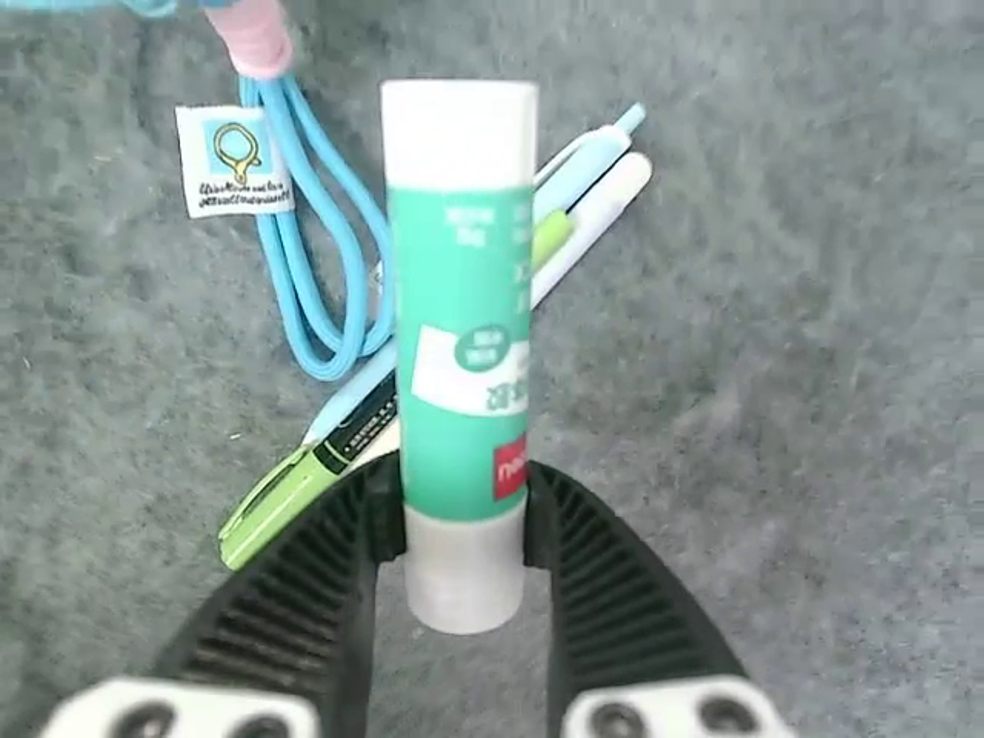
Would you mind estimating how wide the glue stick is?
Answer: 21 mm or so.
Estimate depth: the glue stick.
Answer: Approximately 93 mm.
